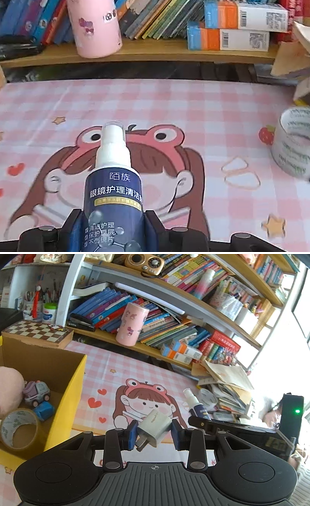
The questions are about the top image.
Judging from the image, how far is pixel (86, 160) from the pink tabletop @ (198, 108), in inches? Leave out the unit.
6.9
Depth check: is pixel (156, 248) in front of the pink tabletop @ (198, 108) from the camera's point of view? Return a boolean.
True
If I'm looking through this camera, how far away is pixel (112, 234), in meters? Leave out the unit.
0.107
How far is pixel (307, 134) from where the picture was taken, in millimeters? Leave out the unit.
332
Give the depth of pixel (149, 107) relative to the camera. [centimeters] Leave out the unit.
41.9
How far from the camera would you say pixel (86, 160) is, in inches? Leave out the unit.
13.3
